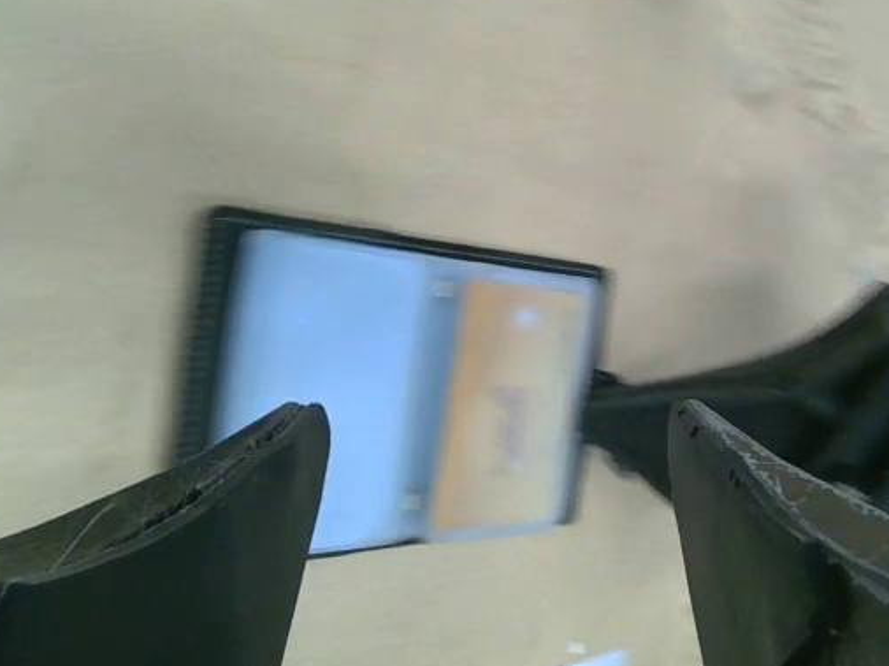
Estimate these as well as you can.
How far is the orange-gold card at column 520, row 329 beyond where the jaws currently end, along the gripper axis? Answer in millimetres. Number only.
93

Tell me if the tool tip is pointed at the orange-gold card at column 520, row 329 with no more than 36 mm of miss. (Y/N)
N.

